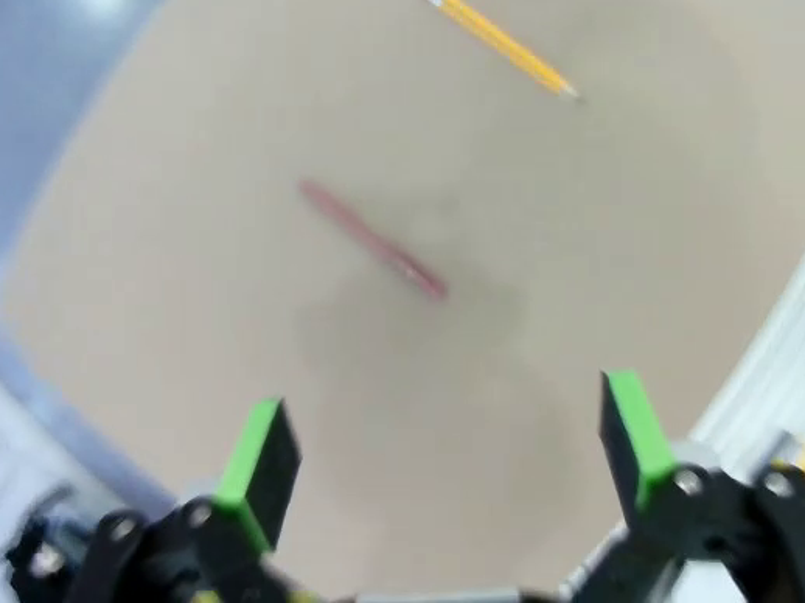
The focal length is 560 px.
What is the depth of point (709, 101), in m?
0.431
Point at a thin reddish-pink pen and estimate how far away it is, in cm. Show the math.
Location: (330, 205)
Edges: (300, 182), (446, 296)
Size in the image = √((446 - 300)² + (296 - 182)²) = 185 px
True size ≈ 14.5 cm
Distance from the camera = focal length · true size / size in the image = 560 · 14.5 / 185 = 43.9 cm
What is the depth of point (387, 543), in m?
0.439
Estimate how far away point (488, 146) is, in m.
0.434
